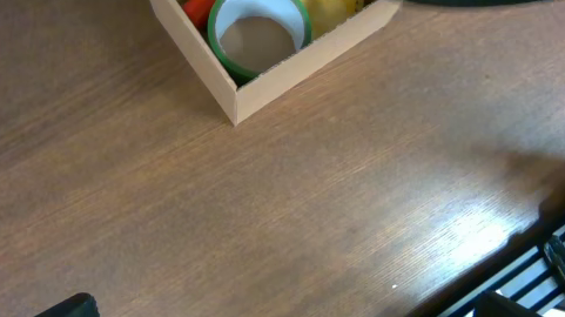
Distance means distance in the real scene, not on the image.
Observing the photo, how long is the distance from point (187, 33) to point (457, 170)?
0.29 meters

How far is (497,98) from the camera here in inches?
16.04

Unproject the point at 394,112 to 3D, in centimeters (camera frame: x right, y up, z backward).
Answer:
(11.4, 4.7, -39.1)

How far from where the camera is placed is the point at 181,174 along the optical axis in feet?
1.17

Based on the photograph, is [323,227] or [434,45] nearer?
[323,227]

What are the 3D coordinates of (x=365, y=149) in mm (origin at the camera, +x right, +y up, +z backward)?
(84, 9, -382)

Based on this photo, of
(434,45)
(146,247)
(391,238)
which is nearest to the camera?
(146,247)

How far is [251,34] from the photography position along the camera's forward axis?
1.252 ft

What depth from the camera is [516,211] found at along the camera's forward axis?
390 millimetres

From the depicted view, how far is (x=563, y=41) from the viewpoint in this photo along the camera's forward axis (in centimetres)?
42.8

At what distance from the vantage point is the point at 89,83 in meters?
0.36

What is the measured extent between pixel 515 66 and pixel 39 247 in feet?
1.67

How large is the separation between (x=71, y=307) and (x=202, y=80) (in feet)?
1.00

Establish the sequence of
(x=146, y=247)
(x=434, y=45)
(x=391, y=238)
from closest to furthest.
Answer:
(x=146, y=247) → (x=391, y=238) → (x=434, y=45)

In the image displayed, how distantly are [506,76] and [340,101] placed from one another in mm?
192

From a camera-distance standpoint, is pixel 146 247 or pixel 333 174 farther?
pixel 333 174

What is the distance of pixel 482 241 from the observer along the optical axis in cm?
38.1

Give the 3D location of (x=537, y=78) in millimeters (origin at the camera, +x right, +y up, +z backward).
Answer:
(282, 89, -417)

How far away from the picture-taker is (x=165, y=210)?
35.0 centimetres

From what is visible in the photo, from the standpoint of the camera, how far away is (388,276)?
36.5 cm

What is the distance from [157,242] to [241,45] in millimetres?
203

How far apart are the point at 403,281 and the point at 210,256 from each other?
0.19 m
